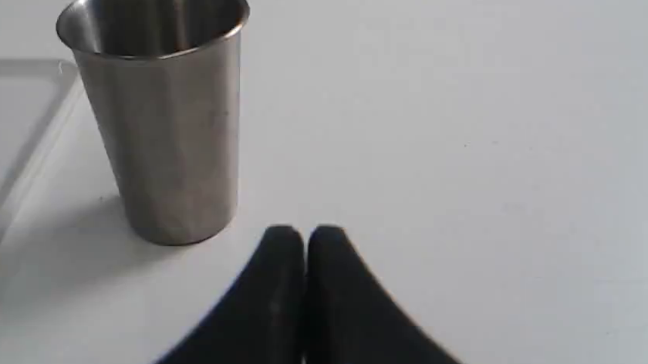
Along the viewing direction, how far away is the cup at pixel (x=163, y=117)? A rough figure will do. That's 31 cm.
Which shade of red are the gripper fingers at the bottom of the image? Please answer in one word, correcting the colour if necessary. Black.
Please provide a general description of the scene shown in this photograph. A silver-coloured metal cup stands upright on a plain white surface, beside the edge of a pale, tray-like object at the left. Two dark gripper fingers extend into view from the bottom of the image. The right side of the surface is empty.
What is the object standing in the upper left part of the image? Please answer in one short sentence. It is a metal cup.
